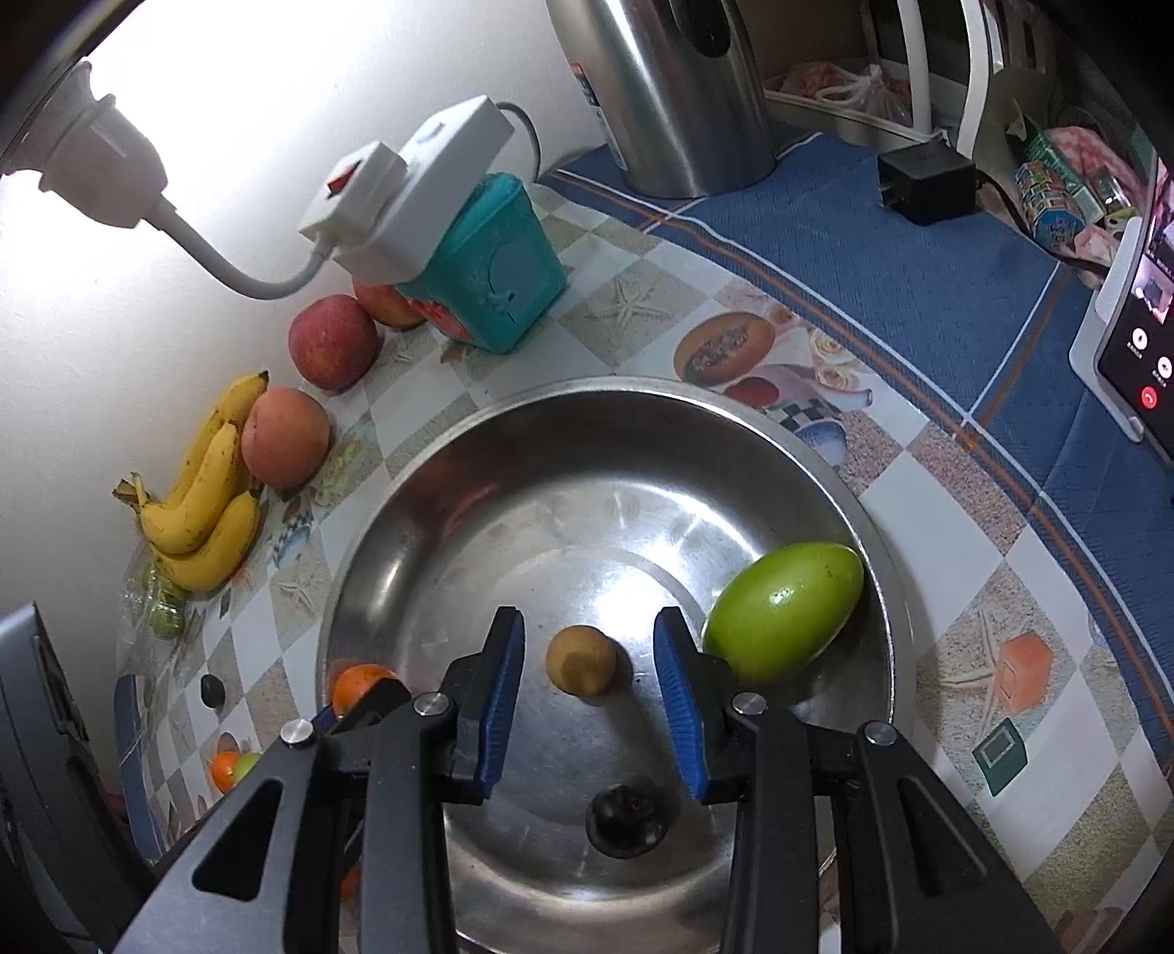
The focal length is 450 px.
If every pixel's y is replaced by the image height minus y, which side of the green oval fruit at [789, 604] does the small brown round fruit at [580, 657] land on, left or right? left
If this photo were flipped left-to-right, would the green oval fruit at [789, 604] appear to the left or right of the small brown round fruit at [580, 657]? left
